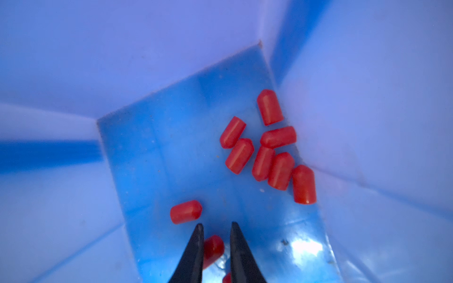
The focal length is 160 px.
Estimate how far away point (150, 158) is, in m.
0.113
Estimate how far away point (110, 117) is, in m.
0.118
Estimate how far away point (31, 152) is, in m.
0.080
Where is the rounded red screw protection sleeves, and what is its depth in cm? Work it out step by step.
Location: (264, 163)
Endpoints: (258, 180), (268, 147)
Size in the image = sqrt((268 - 258)^2 + (180 - 147)^2) = 34 px
True size ≈ 1.9 cm
Distance = focal length * true size / size in the image = 160 * 1.9 / 34 = 8.9 cm
